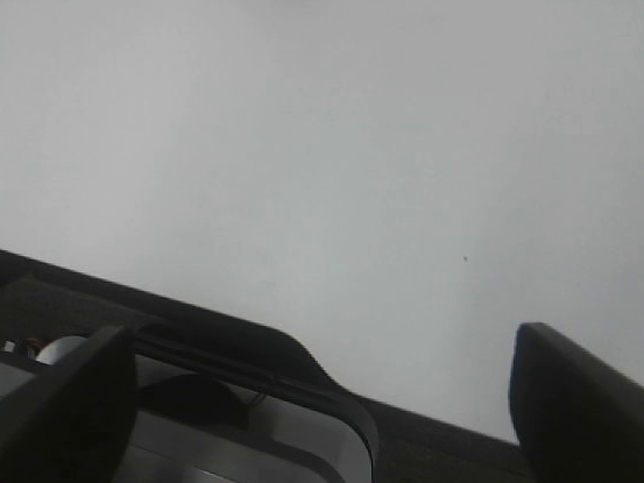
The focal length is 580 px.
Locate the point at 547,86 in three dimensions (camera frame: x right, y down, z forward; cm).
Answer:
(14.1, -9.7, 36.2)

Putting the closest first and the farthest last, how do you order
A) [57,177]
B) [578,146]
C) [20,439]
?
[20,439], [578,146], [57,177]

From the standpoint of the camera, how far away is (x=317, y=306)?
38.5cm

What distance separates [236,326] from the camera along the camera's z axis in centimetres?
39.7

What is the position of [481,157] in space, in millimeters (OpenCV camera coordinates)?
(101, -53, 368)

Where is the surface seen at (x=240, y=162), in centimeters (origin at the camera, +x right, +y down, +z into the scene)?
(-5.6, -5.5, 39.9)

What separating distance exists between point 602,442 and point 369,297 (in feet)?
0.951

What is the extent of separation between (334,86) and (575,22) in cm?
15.5

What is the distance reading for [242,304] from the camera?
39.5 centimetres

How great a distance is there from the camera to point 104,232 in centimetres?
41.6

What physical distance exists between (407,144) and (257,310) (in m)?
0.148

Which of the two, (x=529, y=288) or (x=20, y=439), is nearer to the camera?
(x=20, y=439)

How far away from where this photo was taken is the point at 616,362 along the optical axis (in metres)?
0.350

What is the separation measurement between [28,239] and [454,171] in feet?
1.002

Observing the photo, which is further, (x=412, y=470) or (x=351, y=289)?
(x=412, y=470)

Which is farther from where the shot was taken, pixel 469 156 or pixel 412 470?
pixel 412 470

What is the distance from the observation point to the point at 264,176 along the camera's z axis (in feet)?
1.297

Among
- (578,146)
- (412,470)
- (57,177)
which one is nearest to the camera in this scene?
(578,146)

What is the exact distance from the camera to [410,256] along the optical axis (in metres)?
0.375

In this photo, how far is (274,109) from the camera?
0.395 m

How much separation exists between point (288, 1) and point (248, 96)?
0.230ft

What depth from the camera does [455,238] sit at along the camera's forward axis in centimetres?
37.0

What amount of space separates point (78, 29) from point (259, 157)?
170mm
